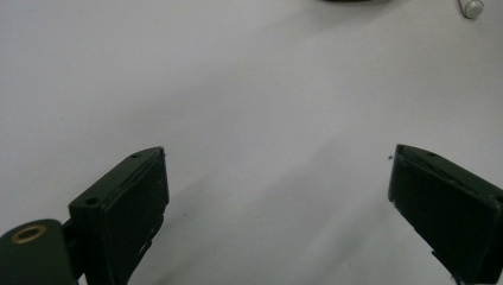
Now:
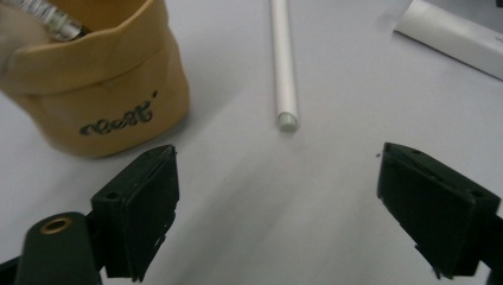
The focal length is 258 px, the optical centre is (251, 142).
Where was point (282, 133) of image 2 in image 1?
[463, 19]
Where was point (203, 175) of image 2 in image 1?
[406, 28]
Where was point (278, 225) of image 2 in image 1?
[469, 64]
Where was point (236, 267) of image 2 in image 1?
[441, 79]
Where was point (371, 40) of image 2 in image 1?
out of view
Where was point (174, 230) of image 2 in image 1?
[390, 50]
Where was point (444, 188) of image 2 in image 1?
on the gripper
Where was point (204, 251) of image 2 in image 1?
[415, 65]
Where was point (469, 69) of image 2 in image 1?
out of view
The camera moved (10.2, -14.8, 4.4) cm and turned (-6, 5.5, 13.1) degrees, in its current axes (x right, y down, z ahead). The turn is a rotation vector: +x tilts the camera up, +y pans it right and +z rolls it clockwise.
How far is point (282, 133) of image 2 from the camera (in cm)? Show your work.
In image 1: (463, 19)
Lens distortion: small
Without the rotation = (463, 19) rotated by (6, -5.5, -13.1) degrees = (401, -49)
Parallax in y = -49 - 133 = -182 px
Pixels from centre = -49 - 142 = -191 px
Depth = (focal length * move down - pixels from centre * move ahead) / parallax = (258 * (-14.8) - (-191) * 4.4) / (-182) = (-3818.4 - (-840.4)) / (-182) = -2978 / (-182) = 16.4 cm
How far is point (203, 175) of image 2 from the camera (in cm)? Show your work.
In image 1: (406, 28)
Lens distortion: small
Without the rotation = (406, 28) rotated by (6, -5.5, -13.1) degrees = (350, -30)
Parallax in y = -30 - 175 = -205 px
Pixels from centre = -30 - 142 = -172 px
Depth = (focal length * move down - pixels from centre * move ahead) / parallax = (258 * (-14.8) - (-172) * 4.4) / (-205) = (-3818.4 - (-756.8)) / (-205) = -3061.6 / (-205) = 14.9 cm
